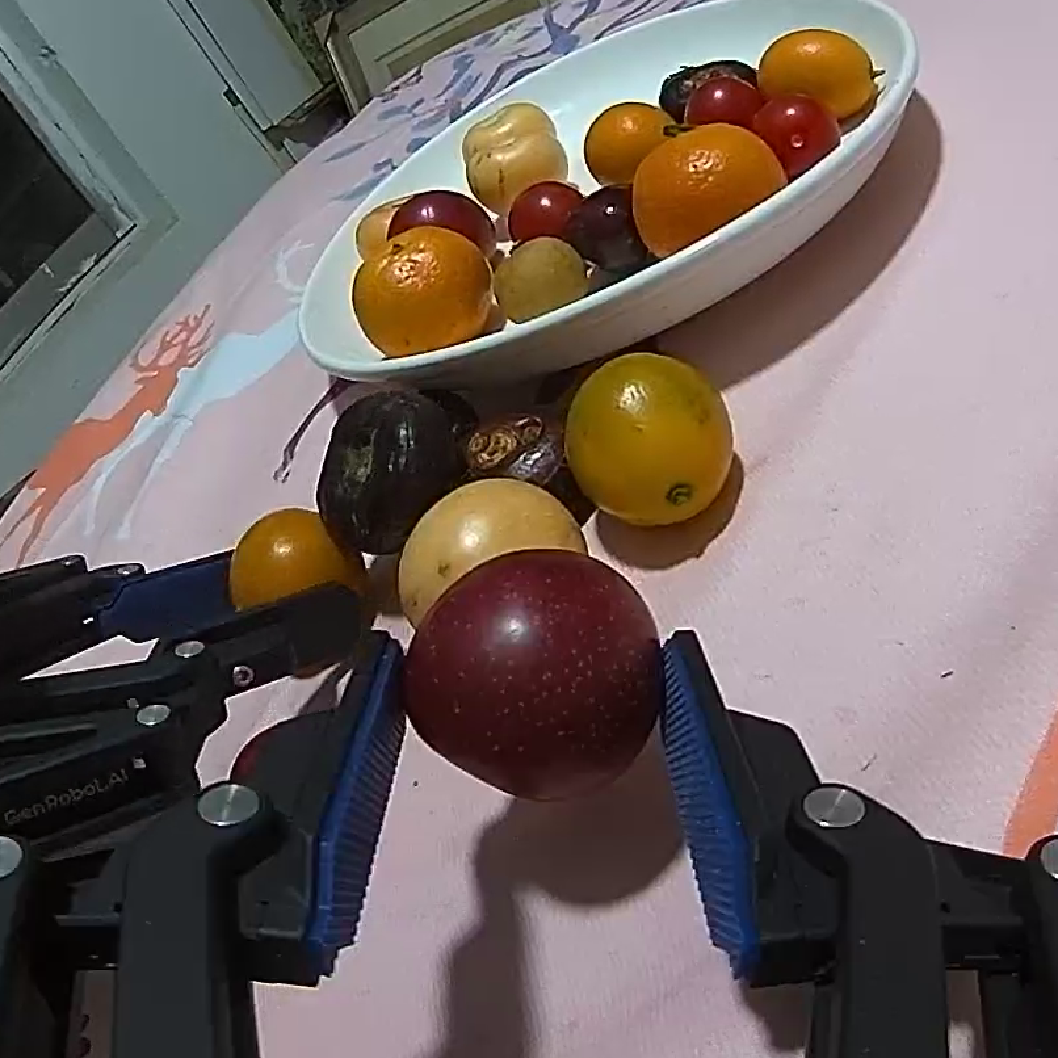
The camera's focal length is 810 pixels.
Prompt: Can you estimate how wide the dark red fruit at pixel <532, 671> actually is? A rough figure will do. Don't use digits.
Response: four centimetres

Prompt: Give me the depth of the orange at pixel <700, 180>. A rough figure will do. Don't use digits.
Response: twenty centimetres

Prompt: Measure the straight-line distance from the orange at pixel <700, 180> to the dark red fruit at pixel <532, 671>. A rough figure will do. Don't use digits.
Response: fifteen centimetres

